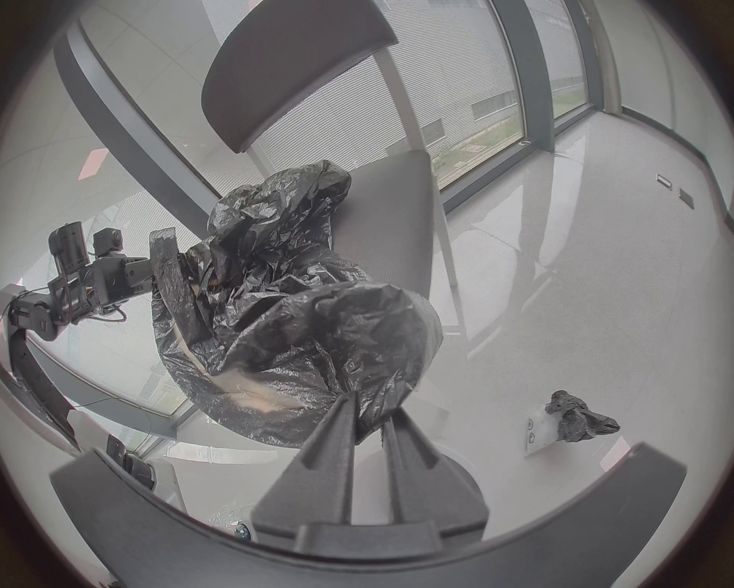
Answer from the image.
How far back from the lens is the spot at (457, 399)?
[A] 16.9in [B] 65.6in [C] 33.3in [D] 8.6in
[A]
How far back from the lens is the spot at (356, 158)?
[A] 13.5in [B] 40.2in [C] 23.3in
[C]
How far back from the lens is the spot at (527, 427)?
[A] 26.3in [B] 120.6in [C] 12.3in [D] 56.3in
[C]
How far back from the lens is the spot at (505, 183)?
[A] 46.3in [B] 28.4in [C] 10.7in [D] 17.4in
[B]
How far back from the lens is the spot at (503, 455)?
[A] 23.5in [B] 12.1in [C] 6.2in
[B]
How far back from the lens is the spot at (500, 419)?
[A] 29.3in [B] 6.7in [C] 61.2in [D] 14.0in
[D]
